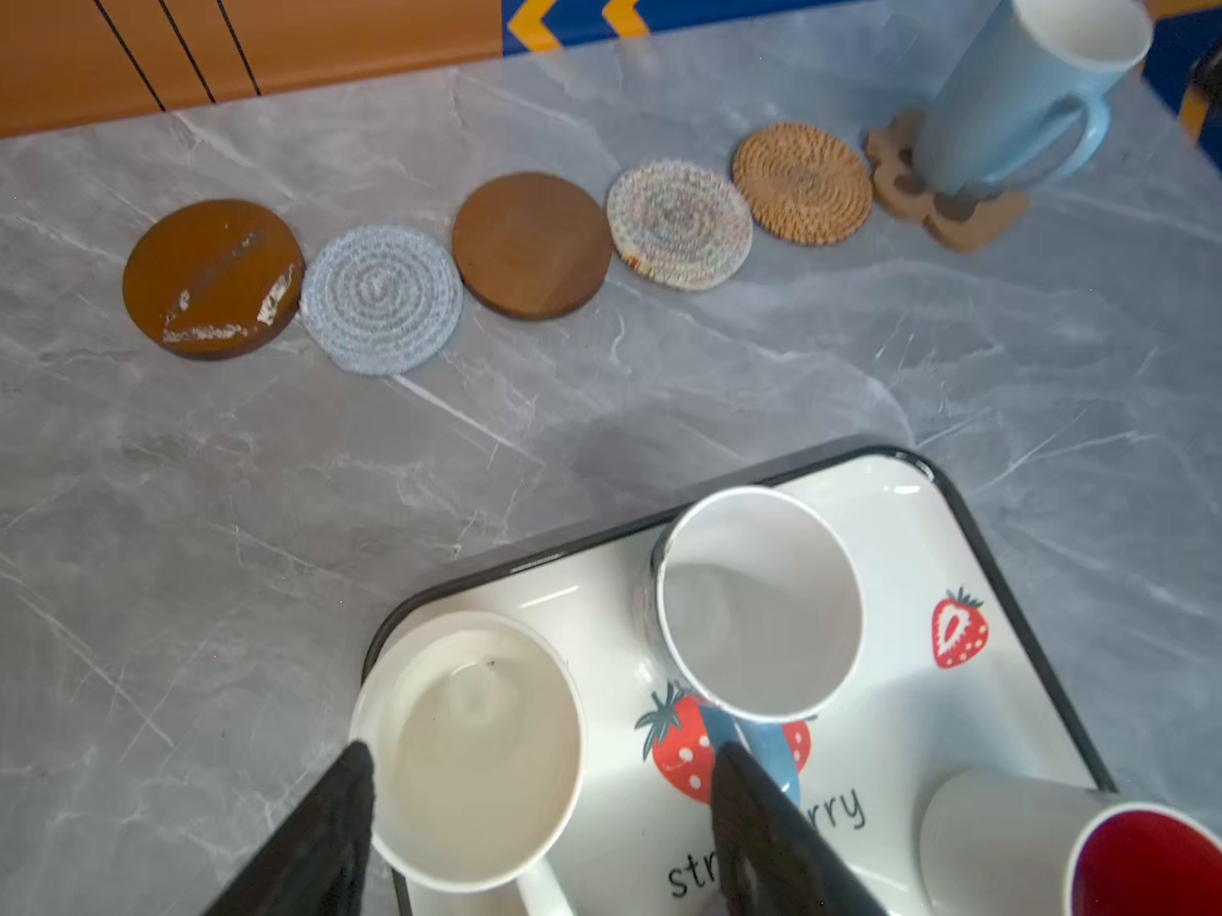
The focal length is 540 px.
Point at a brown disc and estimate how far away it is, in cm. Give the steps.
Pixel: (215, 267)
Endpoints: (123, 279), (302, 279)
Size in the image = 302 - 123 = 179 px
True size: about 11.0 cm
Depth = focal length * true size / size in the image = 540 * 11.0 / 179 = 33.2 cm
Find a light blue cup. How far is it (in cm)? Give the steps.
Pixel: (1039, 68)
Endpoints: (967, 52), (1102, 140)
Size in the image = sqrt((1102 - 967)^2 + (140 - 52)^2) = 161 px
True size: about 9.5 cm
Depth = focal length * true size / size in the image = 540 * 9.5 / 161 = 31.9 cm
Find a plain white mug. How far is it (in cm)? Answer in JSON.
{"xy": [470, 716], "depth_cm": 27.7}
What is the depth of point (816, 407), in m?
0.353
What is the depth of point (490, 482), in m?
0.324
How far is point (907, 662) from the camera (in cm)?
30.1
